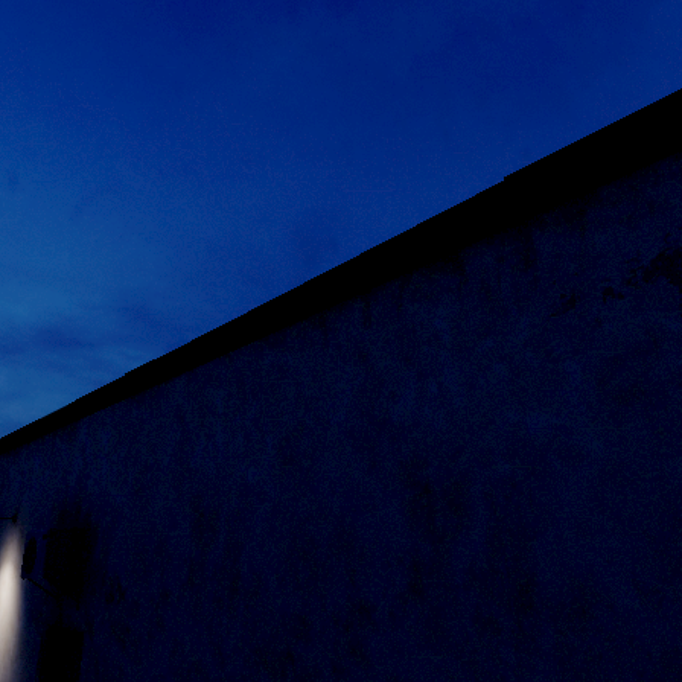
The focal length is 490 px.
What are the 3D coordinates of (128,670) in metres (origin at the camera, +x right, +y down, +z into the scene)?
(-2.04, 3.22, 4.74)

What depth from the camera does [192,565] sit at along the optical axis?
173 inches

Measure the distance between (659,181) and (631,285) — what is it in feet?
1.75

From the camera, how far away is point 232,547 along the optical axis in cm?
405

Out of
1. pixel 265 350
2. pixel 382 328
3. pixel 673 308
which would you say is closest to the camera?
pixel 673 308

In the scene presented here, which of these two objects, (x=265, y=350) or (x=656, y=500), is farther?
(x=265, y=350)

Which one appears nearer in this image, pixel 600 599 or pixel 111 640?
pixel 600 599

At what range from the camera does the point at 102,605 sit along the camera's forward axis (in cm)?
542

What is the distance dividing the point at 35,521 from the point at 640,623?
26.6 feet

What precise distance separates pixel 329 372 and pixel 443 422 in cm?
111

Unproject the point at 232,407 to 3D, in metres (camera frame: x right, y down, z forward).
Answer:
(-0.97, 0.62, 4.52)

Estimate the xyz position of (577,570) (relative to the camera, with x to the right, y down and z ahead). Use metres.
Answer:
(1.13, 1.09, 2.14)

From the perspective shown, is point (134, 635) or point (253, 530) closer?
point (253, 530)

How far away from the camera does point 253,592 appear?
3.73 m

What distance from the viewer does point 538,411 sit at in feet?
8.12

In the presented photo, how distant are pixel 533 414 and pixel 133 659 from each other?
4639 mm

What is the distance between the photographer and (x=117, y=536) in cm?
552

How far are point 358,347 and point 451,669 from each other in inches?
81.8

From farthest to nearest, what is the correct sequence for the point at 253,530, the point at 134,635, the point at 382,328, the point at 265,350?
the point at 134,635, the point at 265,350, the point at 253,530, the point at 382,328

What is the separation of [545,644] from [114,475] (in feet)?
17.1

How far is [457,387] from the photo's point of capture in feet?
9.41

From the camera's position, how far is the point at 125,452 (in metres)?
5.86

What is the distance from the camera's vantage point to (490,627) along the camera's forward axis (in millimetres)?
2368
